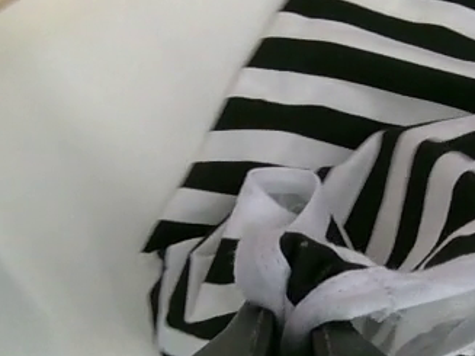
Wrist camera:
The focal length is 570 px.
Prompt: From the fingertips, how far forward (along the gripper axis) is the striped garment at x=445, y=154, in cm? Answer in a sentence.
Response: The approach depth from the fingertips to the striped garment at x=445, y=154 is about 12.7 centimeters.

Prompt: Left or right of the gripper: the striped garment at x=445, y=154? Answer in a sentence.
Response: Measured against the claw, the striped garment at x=445, y=154 lies right.

